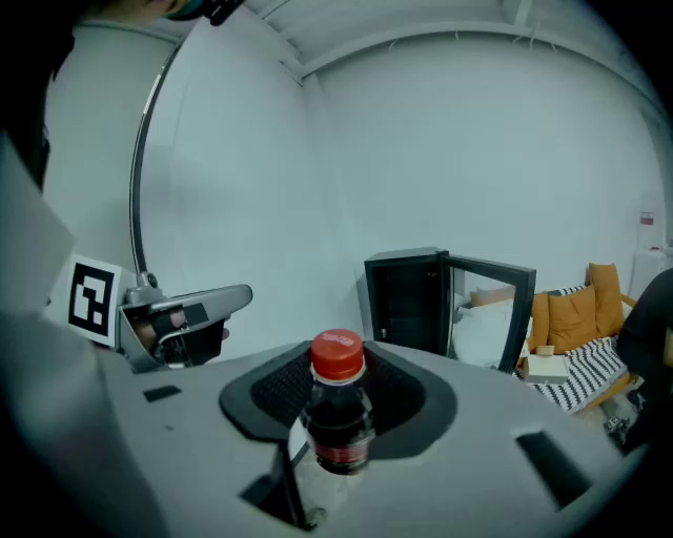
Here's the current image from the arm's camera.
Say the depth of the spot at (x=461, y=251).
=> 34.4 inches
Which has the larger distance to the camera, the spot at (x=444, y=326) or the spot at (x=279, y=192)?
=> the spot at (x=279, y=192)
Determine the additional camera distance of the spot at (x=467, y=207) over the spot at (x=221, y=232).
=> 11.2 inches
Distance of the spot at (x=423, y=240) from the lens?
=> 38.0 inches
I want to know how far the spot at (x=409, y=254) is from the camera.
=> 30.0 inches
